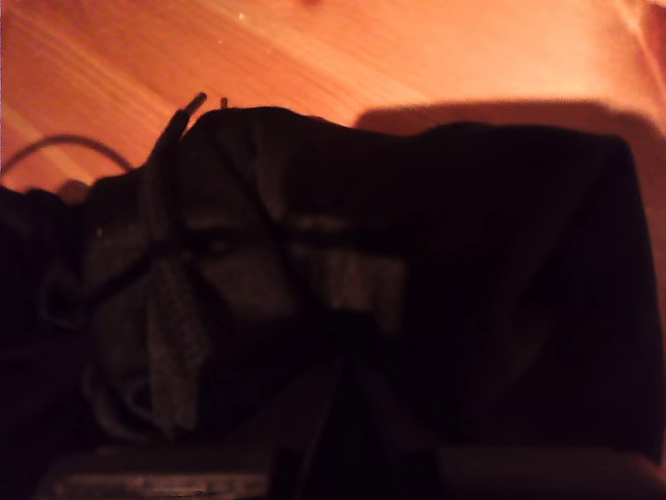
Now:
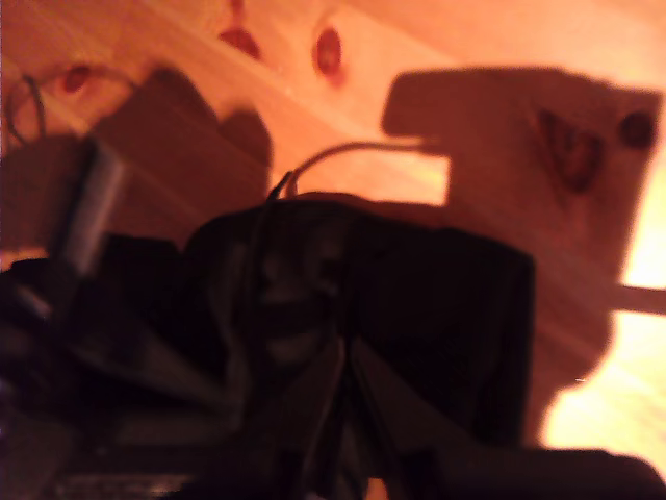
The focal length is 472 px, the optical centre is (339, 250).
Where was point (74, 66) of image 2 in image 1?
out of view
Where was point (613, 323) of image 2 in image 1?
out of view
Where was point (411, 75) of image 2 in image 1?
out of view
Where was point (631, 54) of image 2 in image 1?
out of view
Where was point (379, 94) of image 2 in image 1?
out of view
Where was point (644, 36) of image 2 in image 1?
out of view
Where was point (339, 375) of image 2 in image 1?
on the gripper
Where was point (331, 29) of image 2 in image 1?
out of view
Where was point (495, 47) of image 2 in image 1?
out of view
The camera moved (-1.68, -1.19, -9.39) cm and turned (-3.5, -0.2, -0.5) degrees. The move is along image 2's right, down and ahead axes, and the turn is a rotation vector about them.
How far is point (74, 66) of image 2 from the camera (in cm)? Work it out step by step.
Same point in image 1: out of view, so can't triangulate
Depth by eye ~ 32.1 cm
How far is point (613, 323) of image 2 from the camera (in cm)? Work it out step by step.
Same point in image 1: out of view, so can't triangulate
Depth by eye ~ 20.5 cm
